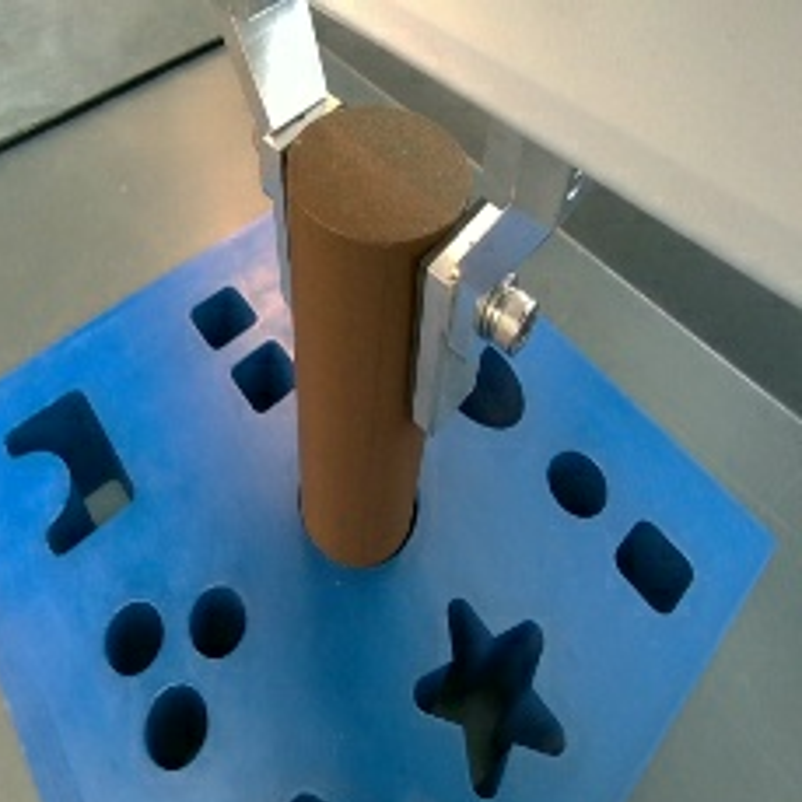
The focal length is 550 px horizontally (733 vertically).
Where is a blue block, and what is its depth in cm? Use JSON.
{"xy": [579, 572], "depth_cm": 18.9}
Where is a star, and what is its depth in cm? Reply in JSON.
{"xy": [485, 688], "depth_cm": 21.2}
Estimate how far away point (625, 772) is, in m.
0.161
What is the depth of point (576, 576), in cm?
18.9
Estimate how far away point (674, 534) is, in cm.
19.8
